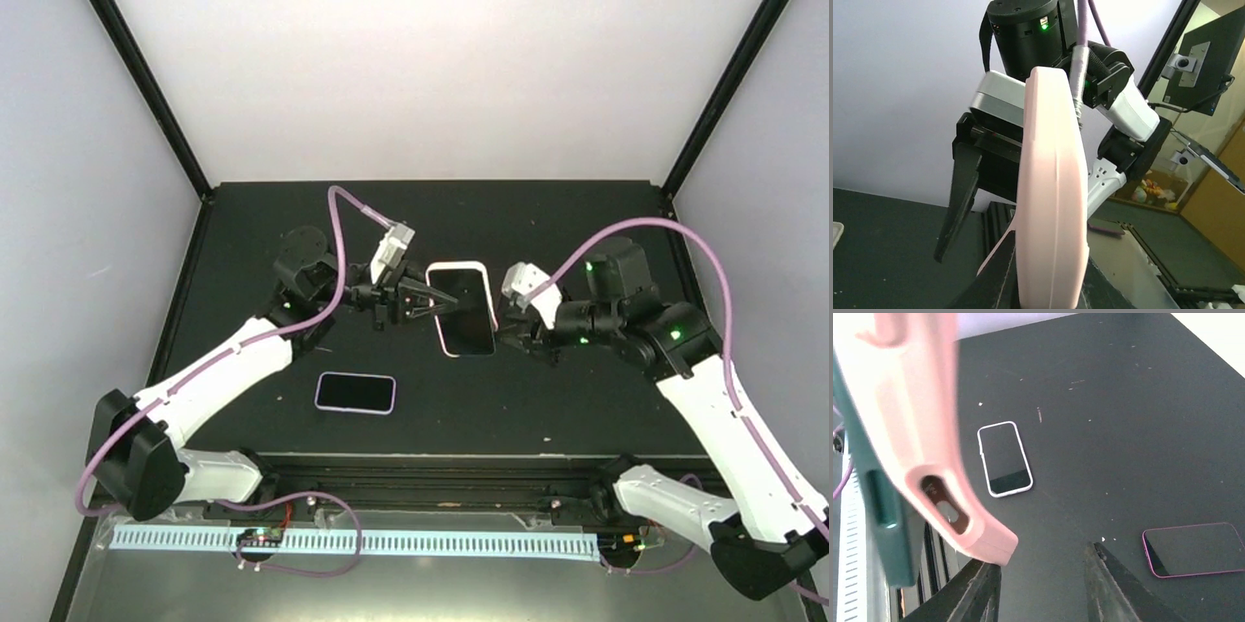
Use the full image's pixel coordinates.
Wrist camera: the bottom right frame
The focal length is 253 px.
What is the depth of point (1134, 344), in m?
0.636
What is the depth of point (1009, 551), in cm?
7.9
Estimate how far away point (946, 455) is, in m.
0.047
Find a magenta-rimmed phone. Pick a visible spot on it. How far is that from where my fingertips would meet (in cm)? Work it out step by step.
Where the fingertips would meet: at (1043, 556), depth ≈ 9.6 cm
Magenta-rimmed phone: at (1193, 548), depth ≈ 37.6 cm
Ahead = object depth - fingertip depth = 37.6 - 9.6 = 28.0 cm
Right of the fingertips ≈ 23.5 cm
Down from the fingertips ≈ 8.8 cm
Distance = √(ahead² + right² + down²) = √(28.0² + 23.5² + 8.8²) = 37.6 cm
